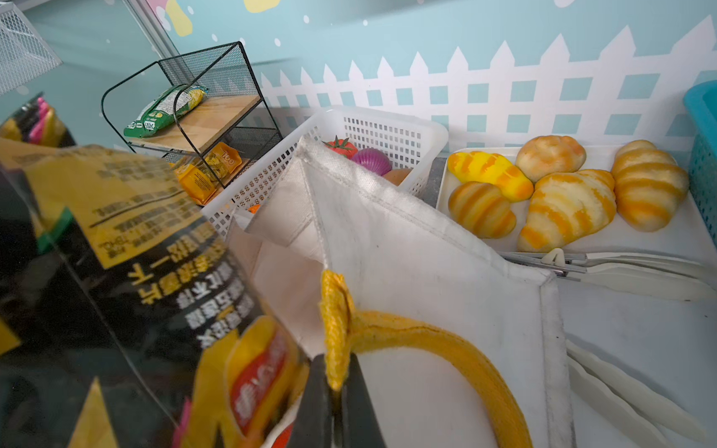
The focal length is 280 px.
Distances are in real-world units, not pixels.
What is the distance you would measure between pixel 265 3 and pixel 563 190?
0.554m

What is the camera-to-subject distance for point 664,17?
0.320m

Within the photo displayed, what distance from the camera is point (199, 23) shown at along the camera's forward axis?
1.945 feet

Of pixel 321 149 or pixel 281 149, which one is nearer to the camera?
pixel 321 149

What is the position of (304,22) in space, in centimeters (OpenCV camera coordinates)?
(-9.8, -33.9, 48.9)

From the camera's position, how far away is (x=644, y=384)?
0.240 m

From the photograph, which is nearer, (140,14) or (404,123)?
(404,123)

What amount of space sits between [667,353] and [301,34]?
2.047 ft

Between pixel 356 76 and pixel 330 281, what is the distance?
0.510 metres

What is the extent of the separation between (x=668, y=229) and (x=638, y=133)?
14.4cm

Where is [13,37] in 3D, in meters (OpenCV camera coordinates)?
(-0.532, -0.269, 0.383)

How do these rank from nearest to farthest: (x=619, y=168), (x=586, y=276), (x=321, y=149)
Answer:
(x=321, y=149), (x=586, y=276), (x=619, y=168)

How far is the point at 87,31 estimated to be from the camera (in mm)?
543

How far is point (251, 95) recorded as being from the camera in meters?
0.501

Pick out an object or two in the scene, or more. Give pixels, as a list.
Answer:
- yellow handle [442,343]

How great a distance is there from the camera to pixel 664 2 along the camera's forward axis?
0.312 m

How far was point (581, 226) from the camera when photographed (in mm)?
338

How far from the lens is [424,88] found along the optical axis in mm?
483
